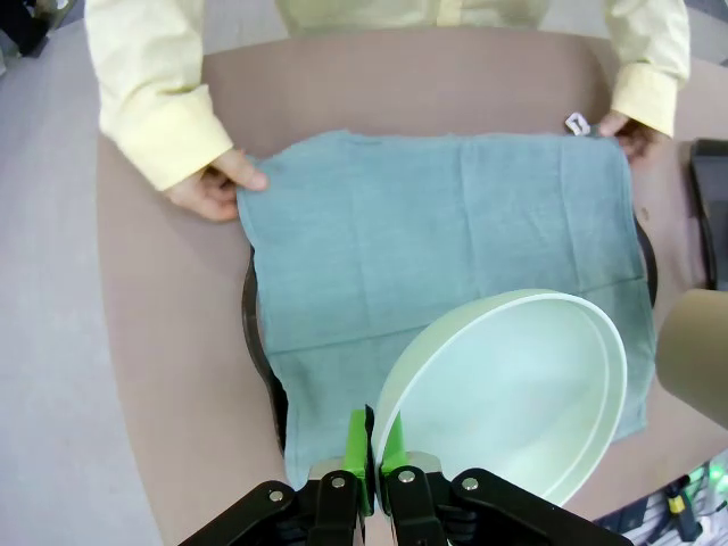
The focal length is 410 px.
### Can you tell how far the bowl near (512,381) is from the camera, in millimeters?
approximately 177 millimetres

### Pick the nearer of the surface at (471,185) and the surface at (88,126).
the surface at (471,185)

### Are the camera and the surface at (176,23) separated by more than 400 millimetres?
no

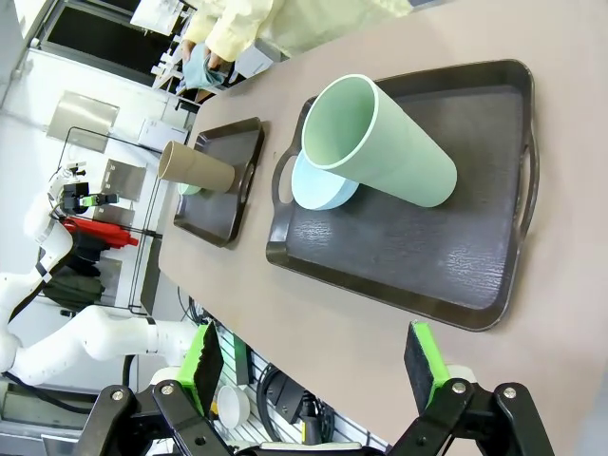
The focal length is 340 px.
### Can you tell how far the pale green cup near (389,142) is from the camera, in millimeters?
approximately 259 millimetres

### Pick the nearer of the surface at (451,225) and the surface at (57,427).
the surface at (451,225)

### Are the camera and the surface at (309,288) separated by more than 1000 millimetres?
no

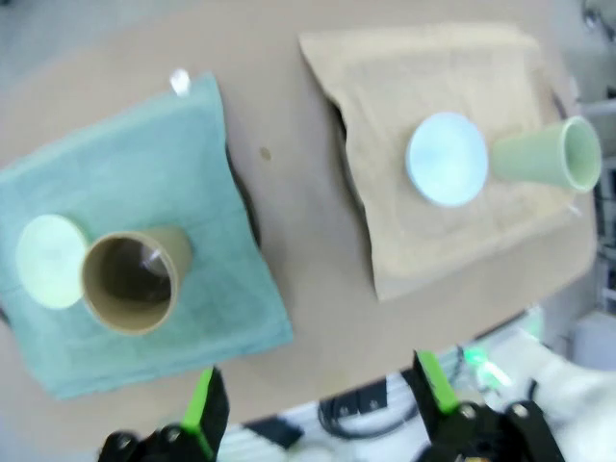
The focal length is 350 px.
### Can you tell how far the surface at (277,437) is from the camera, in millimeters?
approximately 636 millimetres

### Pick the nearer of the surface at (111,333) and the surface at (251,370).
the surface at (111,333)

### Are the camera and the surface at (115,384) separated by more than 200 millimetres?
yes

